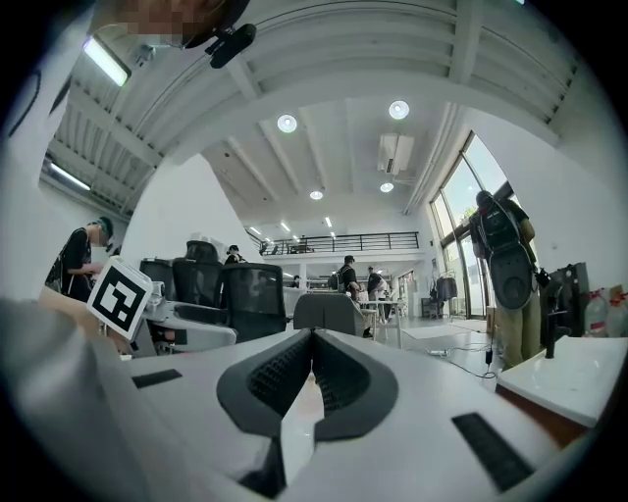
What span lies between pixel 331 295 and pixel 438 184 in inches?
244.31

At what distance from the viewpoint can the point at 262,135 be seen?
13.769ft

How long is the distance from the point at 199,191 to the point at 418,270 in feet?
26.085

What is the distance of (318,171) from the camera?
5.641 metres

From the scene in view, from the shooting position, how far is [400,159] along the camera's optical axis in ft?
13.572

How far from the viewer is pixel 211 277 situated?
0.994 m

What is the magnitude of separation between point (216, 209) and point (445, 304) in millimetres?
7682

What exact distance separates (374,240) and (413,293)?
2864 millimetres

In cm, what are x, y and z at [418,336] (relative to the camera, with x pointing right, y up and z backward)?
(214.0, -171.5, -241.2)

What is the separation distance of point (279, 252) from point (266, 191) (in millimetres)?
3029

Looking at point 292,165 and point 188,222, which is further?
point 292,165

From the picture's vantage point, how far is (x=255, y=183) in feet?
20.092

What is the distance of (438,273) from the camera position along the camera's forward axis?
444.6 cm

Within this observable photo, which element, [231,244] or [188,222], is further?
[231,244]

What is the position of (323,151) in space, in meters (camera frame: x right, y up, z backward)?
(0.344, 3.812, -4.862)

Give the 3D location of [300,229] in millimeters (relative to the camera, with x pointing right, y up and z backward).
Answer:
(-629, 1103, -6857)

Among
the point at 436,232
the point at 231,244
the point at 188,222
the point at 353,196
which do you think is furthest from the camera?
the point at 353,196

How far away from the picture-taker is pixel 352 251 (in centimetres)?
620.4

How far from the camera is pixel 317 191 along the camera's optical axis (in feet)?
18.763

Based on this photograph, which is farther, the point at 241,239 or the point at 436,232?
the point at 436,232

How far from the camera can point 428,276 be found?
16.616ft

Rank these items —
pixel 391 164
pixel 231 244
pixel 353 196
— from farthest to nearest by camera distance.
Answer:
pixel 353 196, pixel 391 164, pixel 231 244

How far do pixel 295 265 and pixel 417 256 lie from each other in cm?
539.7
